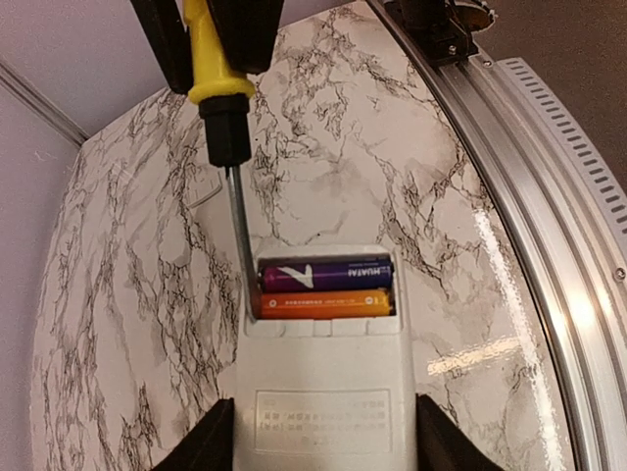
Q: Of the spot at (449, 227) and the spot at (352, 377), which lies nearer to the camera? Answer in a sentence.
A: Looking at the spot at (449, 227) and the spot at (352, 377), what sits nearer the lens is the spot at (352, 377).
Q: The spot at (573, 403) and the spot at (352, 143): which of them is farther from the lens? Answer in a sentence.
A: Of the spot at (573, 403) and the spot at (352, 143), the more remote from the camera is the spot at (352, 143).
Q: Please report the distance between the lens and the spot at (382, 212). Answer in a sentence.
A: From the viewpoint of this photo, the spot at (382, 212) is 29.4 cm away.
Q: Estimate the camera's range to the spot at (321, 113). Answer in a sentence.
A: In camera coordinates, the spot at (321, 113) has a depth of 37.6 cm.
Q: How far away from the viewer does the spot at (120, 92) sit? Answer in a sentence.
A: The distance from the camera to the spot at (120, 92) is 59.6 cm.
